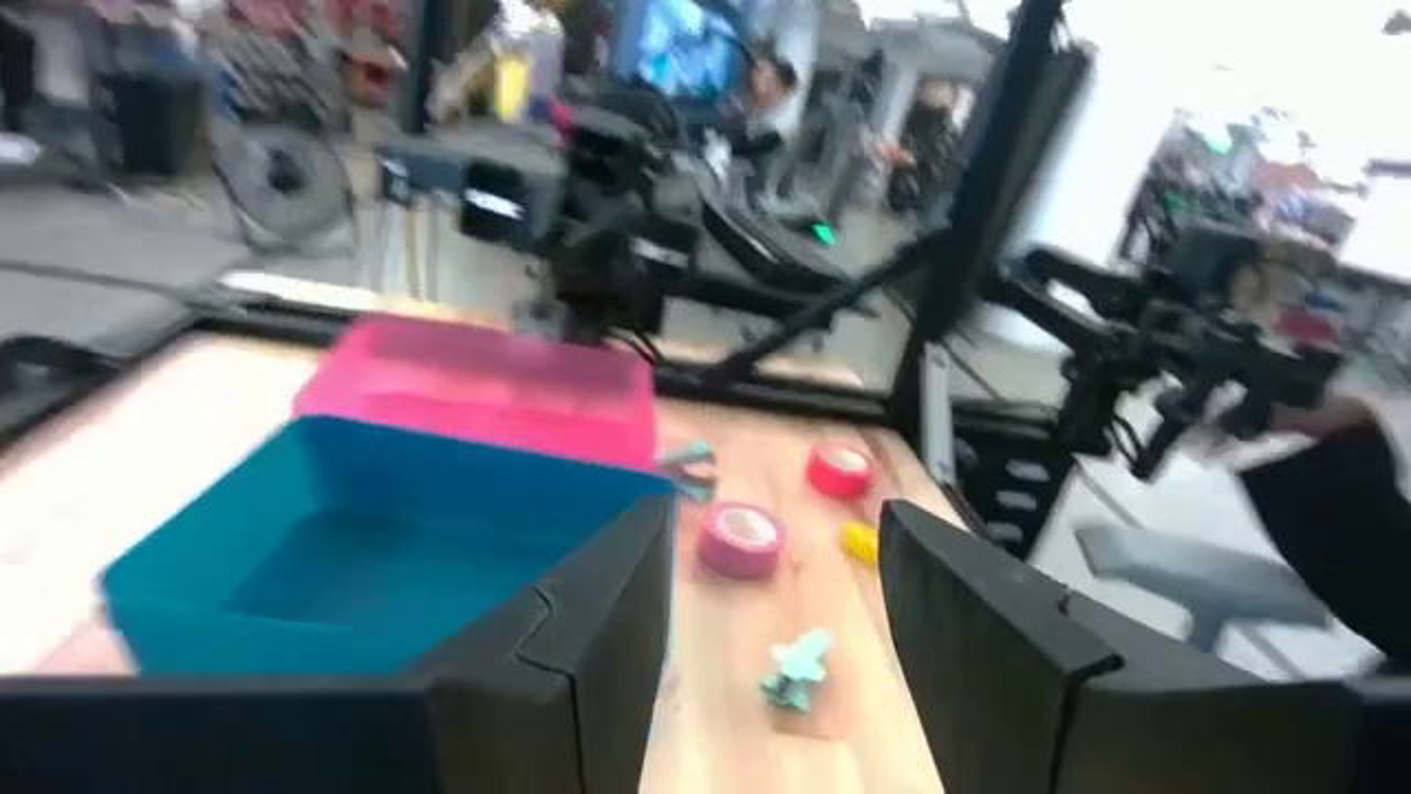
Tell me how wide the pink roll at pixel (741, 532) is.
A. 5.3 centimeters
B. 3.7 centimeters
A.
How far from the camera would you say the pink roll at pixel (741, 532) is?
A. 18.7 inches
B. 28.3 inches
A.
